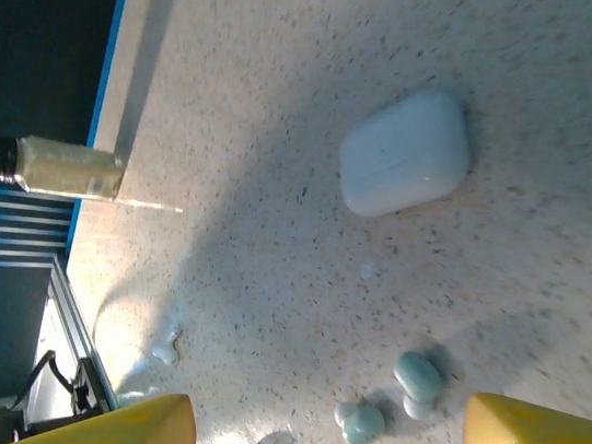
If this image were displayed normally, would the lid show up on the left or right half? Format: JSON
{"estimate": "left"}
If the camera swivels sideways, in which direction, left or right, does the lid get centred before it is lost? Format: JSON
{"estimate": "left"}
